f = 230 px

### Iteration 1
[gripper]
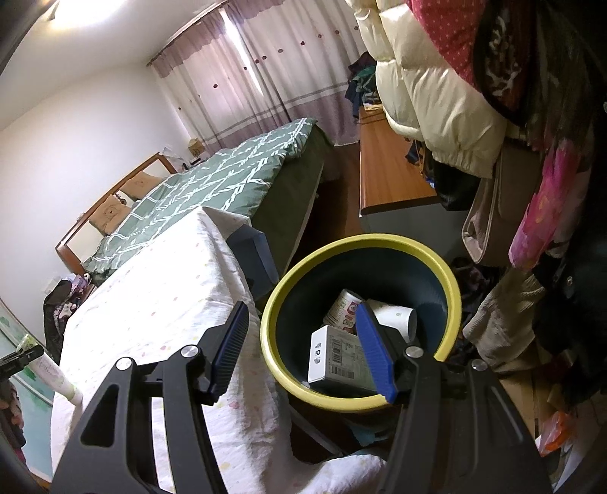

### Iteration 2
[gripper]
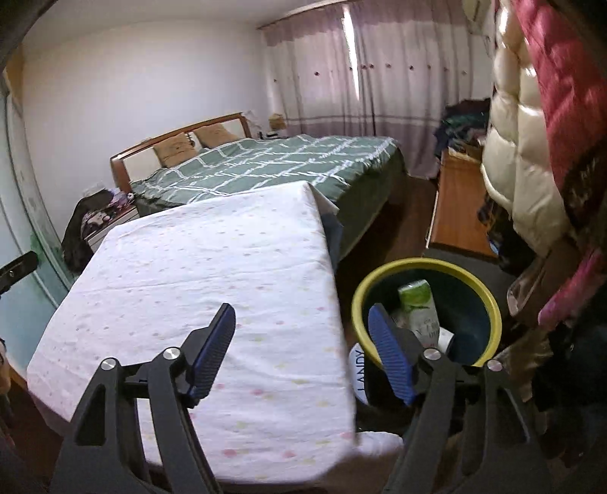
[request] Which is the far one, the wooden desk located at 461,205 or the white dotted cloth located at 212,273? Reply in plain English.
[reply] Comparing the white dotted cloth located at 212,273 and the wooden desk located at 461,205, the more distant object is the wooden desk.
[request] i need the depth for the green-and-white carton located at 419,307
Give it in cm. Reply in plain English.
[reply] Seen from the camera, the green-and-white carton located at 419,307 lies at a depth of 31.9 cm.
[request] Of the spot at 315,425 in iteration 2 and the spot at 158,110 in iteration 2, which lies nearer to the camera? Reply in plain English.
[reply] From the camera's viewpoint, the closer of the spot at 315,425 in iteration 2 and the spot at 158,110 in iteration 2 is the spot at 315,425 in iteration 2.
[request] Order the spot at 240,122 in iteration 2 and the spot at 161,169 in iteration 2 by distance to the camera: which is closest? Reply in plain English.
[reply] From the camera's viewpoint, the closer of the spot at 240,122 in iteration 2 and the spot at 161,169 in iteration 2 is the spot at 161,169 in iteration 2.
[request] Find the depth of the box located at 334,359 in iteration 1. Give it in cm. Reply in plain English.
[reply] The box located at 334,359 in iteration 1 lies at roughly 24.8 cm from the camera.
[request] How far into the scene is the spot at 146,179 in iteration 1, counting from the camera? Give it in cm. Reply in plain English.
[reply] The distance from the camera to the spot at 146,179 in iteration 1 is 223.1 cm.
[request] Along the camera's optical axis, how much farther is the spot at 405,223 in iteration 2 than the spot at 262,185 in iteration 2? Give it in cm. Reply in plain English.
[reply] Relative to the camera, the spot at 405,223 in iteration 2 is deeper than the spot at 262,185 in iteration 2 by 63.6 cm.
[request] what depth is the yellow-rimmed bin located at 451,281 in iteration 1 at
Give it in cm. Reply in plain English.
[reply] The scene depth at the yellow-rimmed bin located at 451,281 in iteration 1 is 20.7 cm.
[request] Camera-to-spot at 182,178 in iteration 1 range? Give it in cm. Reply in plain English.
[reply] The distance between the lens and the spot at 182,178 in iteration 1 is 228.8 cm.
